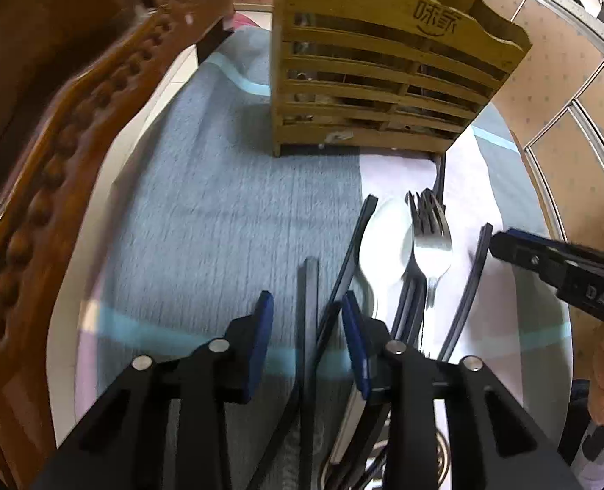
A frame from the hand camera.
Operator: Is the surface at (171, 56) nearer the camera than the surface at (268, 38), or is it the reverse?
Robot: The surface at (171, 56)
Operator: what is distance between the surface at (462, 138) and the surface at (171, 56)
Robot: ~10.3 inches
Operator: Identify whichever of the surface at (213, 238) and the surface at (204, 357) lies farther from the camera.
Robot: The surface at (213, 238)
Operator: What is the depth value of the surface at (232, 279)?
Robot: ~5.7 inches
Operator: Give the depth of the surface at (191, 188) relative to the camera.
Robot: ~6.3 inches
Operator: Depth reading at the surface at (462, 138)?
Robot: ~8.2 inches
